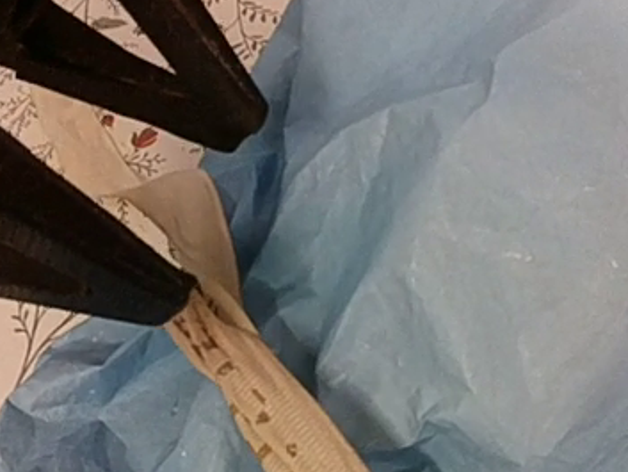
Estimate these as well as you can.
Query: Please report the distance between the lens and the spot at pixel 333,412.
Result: About 11.0 centimetres
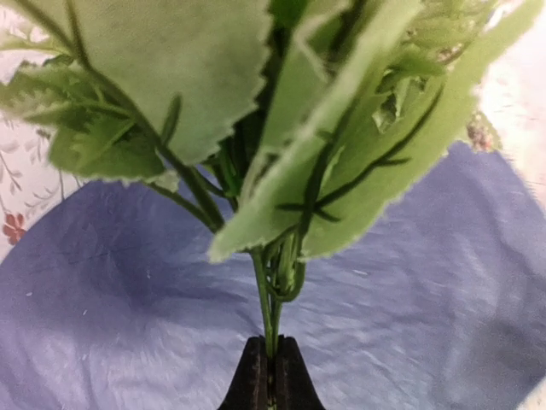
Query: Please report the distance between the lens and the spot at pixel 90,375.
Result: About 10.9 centimetres
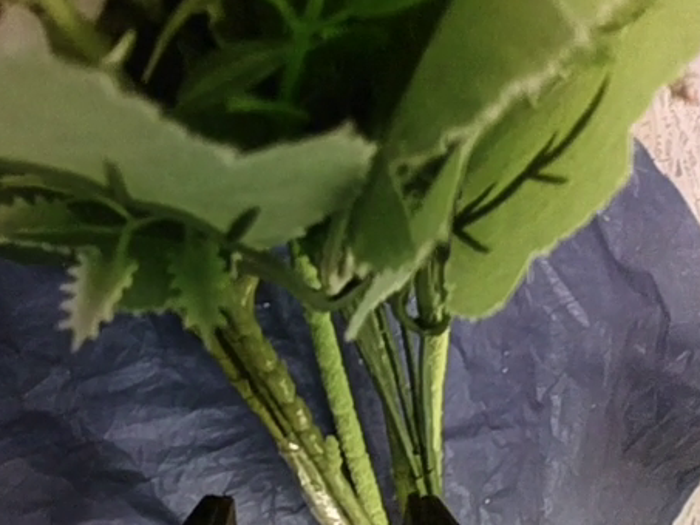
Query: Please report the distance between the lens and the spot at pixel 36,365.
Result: About 9.9 centimetres
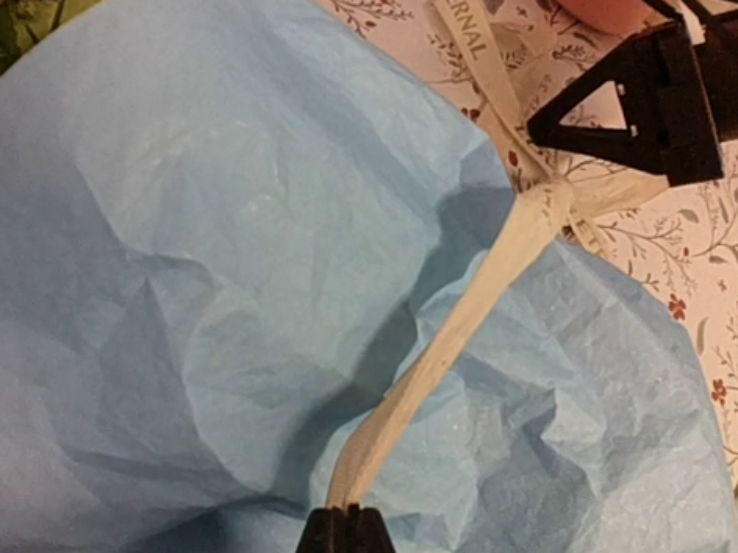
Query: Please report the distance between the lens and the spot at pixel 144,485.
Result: About 8.8 centimetres
